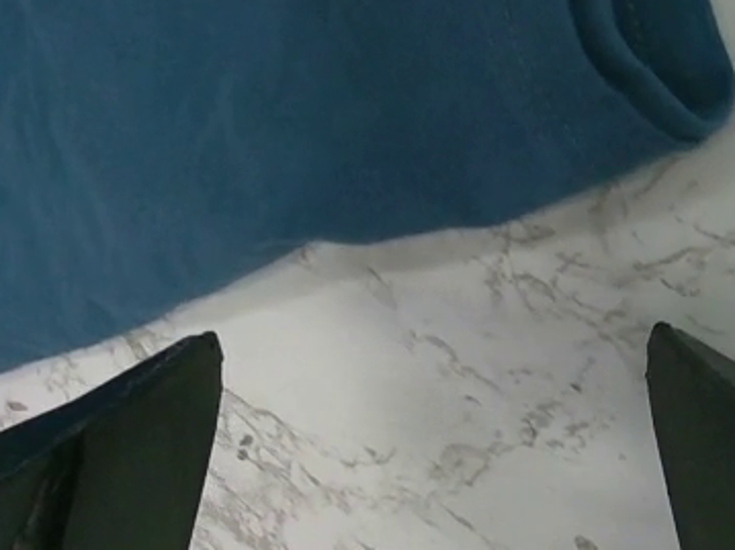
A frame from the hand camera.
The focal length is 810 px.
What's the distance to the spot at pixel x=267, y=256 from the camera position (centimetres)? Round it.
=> About 19 centimetres.
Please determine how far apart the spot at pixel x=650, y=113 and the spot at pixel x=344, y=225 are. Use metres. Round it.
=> About 0.07 metres.
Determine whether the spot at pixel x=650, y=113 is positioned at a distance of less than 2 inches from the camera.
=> Nope.
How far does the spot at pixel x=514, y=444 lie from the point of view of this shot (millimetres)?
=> About 185 millimetres.
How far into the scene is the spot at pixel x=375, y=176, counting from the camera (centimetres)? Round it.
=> About 15 centimetres.
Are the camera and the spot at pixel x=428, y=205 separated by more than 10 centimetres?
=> Yep.
